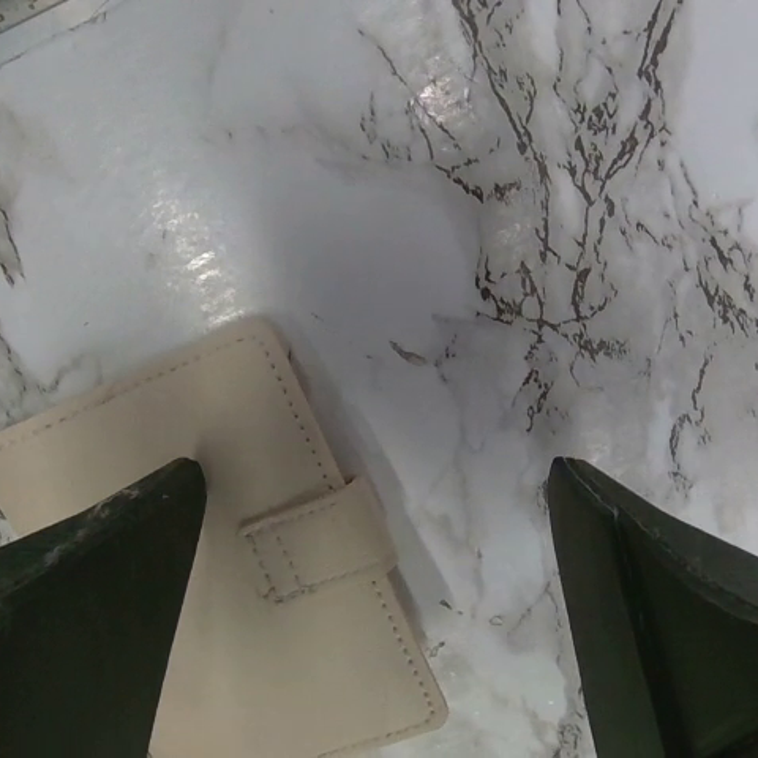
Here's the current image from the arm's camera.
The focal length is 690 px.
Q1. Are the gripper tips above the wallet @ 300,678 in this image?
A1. Yes.

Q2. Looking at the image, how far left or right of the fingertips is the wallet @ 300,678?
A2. 2.0 cm to the left, more or less.

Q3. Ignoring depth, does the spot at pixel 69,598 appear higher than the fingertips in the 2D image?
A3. No.

